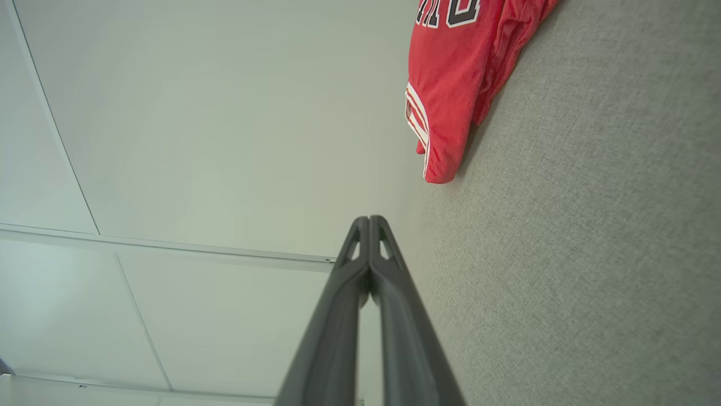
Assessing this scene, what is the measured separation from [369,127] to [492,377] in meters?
0.578

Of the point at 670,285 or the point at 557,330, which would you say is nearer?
the point at 670,285

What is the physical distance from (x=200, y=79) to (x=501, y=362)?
0.696 meters

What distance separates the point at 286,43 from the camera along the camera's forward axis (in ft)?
1.880

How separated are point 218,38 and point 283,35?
0.130m

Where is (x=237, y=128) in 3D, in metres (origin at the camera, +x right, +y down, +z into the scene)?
(-0.288, -0.167, 0.646)

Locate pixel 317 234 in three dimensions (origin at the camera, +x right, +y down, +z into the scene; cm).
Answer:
(-13.2, 10.6, 83.8)

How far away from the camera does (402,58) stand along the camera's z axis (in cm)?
59.6

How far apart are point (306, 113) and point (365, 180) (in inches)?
9.03

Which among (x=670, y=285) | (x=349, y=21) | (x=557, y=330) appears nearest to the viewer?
(x=670, y=285)

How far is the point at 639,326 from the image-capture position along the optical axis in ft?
0.359

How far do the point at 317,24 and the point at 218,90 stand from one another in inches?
10.06

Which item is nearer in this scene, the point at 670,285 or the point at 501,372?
the point at 670,285

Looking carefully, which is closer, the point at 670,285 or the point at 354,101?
the point at 670,285

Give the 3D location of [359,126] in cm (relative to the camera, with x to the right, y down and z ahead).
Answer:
(-0.4, -17.9, 67.6)

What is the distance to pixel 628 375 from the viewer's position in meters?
0.112

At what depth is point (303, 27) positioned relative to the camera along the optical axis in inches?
22.05

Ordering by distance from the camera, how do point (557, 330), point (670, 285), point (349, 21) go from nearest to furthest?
1. point (670, 285)
2. point (557, 330)
3. point (349, 21)

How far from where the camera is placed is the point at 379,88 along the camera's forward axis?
63.0 centimetres

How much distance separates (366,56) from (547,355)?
1.974 feet

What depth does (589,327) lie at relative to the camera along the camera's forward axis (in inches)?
5.06

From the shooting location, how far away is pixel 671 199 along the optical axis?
100 mm

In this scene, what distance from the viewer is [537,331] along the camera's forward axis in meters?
0.155
